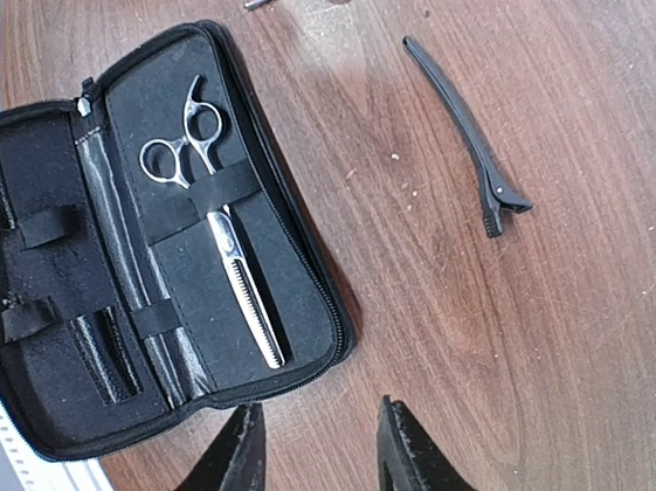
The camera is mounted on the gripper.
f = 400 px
Operator: If this photo were flipped left to right, would the thin black clip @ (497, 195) appear to the right or left of the black pouch?
Robot: left
Operator: Which object has less sideways clearance from the picture's left border, the black pouch or the thin black clip?
Robot: the black pouch
